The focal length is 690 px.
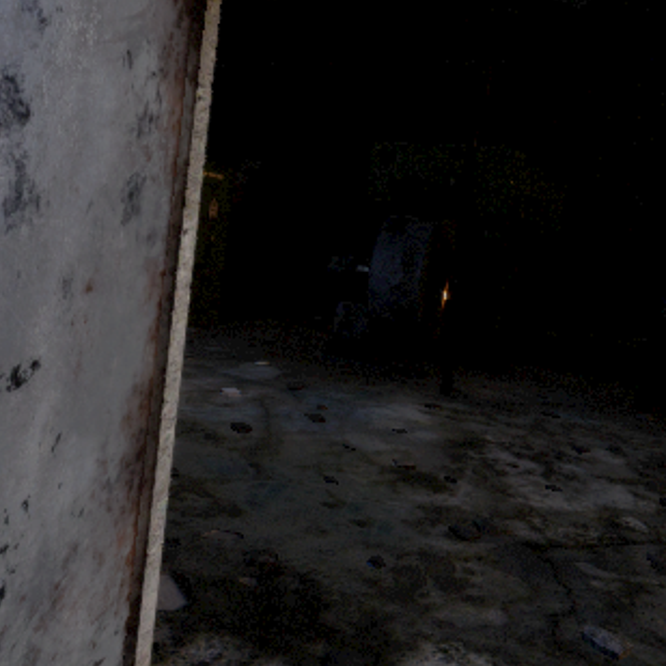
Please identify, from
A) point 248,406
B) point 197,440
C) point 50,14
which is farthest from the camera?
point 248,406

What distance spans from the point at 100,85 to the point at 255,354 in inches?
300

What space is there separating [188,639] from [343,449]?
264 centimetres

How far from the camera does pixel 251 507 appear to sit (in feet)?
13.6

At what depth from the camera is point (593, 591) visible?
3670mm

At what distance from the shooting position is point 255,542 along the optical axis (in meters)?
3.73

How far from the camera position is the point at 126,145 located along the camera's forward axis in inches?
50.4

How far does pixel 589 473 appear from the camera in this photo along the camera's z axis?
219 inches

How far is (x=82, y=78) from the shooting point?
3.66 ft

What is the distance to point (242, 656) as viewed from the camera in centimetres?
280

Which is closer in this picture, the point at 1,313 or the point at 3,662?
the point at 1,313

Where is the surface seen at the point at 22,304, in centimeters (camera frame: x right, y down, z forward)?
(-49, -5, 109)

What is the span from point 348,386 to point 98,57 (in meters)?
6.49

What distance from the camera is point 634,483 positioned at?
5.43m

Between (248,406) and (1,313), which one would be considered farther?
(248,406)

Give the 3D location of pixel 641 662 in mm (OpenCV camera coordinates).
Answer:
(1252, 1307, 3113)

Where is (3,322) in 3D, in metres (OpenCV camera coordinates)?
(-0.51, -0.02, 1.05)

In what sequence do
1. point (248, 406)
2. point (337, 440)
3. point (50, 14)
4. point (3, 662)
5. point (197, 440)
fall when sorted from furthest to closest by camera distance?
point (248, 406)
point (337, 440)
point (197, 440)
point (3, 662)
point (50, 14)

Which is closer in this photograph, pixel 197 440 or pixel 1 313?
pixel 1 313

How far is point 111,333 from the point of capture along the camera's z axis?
1.35 metres

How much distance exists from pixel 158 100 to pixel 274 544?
9.26 feet

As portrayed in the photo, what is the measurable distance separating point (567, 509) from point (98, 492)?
3.94 m

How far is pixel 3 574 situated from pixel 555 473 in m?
4.85
